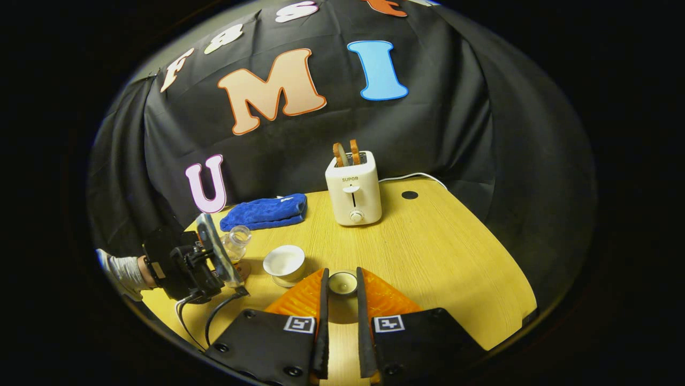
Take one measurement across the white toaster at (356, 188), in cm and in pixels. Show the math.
True size ~ 12.2 cm
Opposite edges: (329, 192), (378, 185)
Apparent size = sqrt((378 - 329)**2 + (192 - 185)**2) = 49 px
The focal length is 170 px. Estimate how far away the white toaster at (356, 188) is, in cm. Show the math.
Distance = focal length * true size / apparent size = 170 * 12.2 / 49 = 42.3 cm
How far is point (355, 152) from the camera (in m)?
0.459
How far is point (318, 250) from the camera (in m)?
0.395
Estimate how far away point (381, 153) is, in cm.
61.2
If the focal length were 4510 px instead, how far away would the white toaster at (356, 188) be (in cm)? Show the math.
Distance = focal length * true size / apparent size = 4510 * 12.2 / 49 = 1122.9 cm
